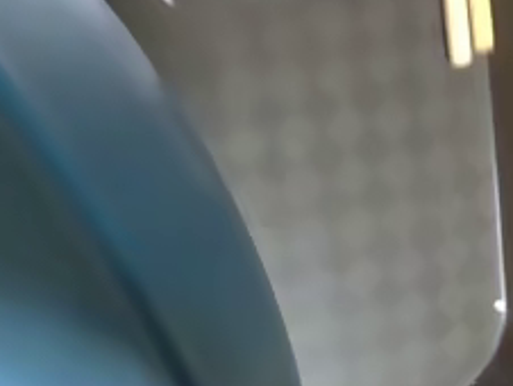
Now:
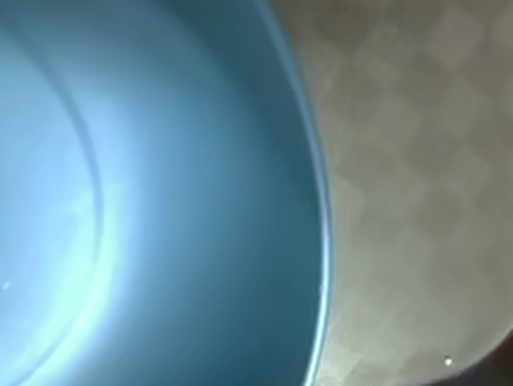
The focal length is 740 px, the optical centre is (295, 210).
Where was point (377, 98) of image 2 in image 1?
[391, 199]
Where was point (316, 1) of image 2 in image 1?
[352, 133]
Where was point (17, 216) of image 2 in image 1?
hidden
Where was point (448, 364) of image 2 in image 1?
out of view
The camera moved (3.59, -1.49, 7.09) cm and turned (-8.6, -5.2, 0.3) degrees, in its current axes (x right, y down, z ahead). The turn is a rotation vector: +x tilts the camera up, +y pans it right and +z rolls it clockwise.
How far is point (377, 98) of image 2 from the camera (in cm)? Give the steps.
Match in image 1: (391, 199)
Lens distortion: small
Without the rotation = (391, 199) rotated by (8.6, 5.2, -0.3) degrees = (462, 85)
Disparity in x = 462 - 377 = 85 px
Pixels from centre = 462 - 295 = 167 px
Depth = (focal length × move right - pixels from centre × move ahead) / disparity = (740 × 3.59 - 167 × 7.09) / 85 = (2656.6 - 1184.03) / 85 = 1472.57 / 85 = 17.3 cm
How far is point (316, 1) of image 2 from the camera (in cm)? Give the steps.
Match in image 1: (352, 133)
Lens distortion: small
Without the rotation = (352, 133) rotated by (8.6, 5.2, -0.3) degrees = (422, 16)
Disparity in x = 422 - 316 = 106 px
Pixels from centre = 422 - 295 = 127 px
Depth = (focal length × move right - pixels from centre × move ahead) / disparity = (740 × 3.59 - 127 × 7.09) / 106 = (2656.6 - 900.43) / 106 = 1756.17 / 106 = 16.6 cm
